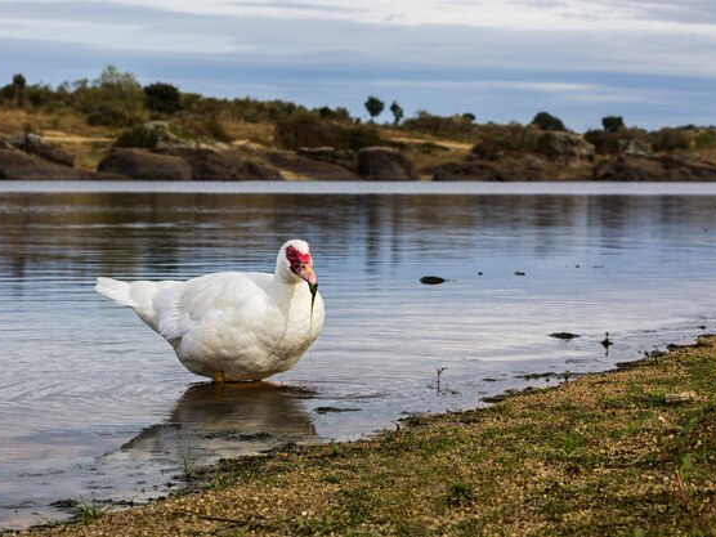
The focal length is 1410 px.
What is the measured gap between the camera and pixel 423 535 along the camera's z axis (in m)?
8.18

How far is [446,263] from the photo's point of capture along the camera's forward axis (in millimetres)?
29969

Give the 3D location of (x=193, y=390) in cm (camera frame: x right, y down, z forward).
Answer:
(-167, 124, 1439)

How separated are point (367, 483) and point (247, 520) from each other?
114 centimetres

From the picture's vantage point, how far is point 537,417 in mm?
11729

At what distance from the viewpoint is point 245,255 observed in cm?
3096

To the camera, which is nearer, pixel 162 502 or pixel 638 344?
pixel 162 502

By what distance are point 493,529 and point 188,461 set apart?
3493 mm

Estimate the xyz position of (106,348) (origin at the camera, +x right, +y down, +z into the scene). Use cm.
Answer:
(-301, 95, 1690)

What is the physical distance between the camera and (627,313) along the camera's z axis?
20886mm

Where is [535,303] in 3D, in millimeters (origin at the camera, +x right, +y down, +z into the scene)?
(2786, 547, 22210)

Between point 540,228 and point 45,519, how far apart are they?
37454 mm

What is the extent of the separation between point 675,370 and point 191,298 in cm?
504

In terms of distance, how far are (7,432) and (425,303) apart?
418 inches

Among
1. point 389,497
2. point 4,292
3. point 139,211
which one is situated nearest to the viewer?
point 389,497

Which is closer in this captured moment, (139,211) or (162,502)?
(162,502)

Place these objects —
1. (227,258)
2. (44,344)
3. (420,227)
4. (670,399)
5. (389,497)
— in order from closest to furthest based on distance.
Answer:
1. (389,497)
2. (670,399)
3. (44,344)
4. (227,258)
5. (420,227)

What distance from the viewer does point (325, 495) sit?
9151 millimetres

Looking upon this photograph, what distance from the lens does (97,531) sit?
27.9ft

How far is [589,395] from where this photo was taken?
42.0ft

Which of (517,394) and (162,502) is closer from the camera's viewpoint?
(162,502)

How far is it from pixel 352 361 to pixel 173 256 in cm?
1490

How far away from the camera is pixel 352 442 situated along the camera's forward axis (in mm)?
11329
